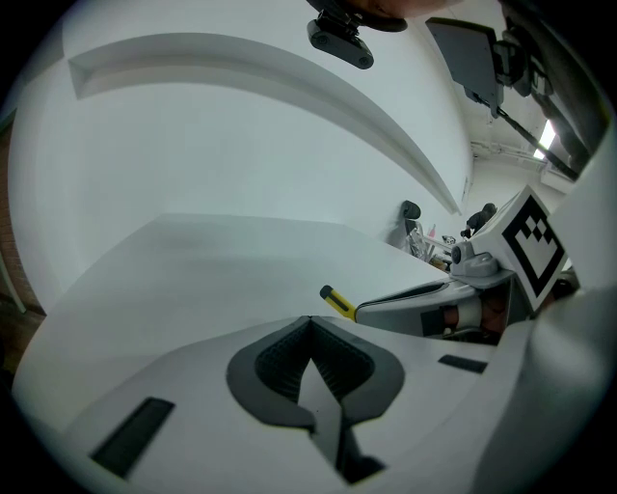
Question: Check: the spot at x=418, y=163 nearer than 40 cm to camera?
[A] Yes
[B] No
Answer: [B]

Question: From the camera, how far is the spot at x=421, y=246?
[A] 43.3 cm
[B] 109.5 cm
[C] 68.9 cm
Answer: [B]

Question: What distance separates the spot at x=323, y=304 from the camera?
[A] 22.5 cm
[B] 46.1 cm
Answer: [A]

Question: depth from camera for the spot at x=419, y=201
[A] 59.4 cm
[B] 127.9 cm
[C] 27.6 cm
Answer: [B]

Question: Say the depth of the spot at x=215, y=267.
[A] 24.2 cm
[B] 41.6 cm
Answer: [A]

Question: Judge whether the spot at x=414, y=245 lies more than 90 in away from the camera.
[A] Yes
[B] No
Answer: [B]

